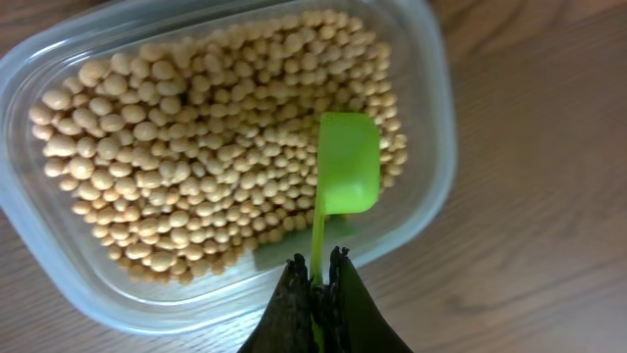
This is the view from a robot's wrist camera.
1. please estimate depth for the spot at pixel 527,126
Roughly 23.5 centimeters
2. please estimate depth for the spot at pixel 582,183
Roughly 26.4 centimeters
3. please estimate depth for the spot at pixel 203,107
Roughly 12.5 centimeters
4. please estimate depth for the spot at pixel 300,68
Roughly 13.4 centimeters
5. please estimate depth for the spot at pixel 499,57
Roughly 21.5 centimeters
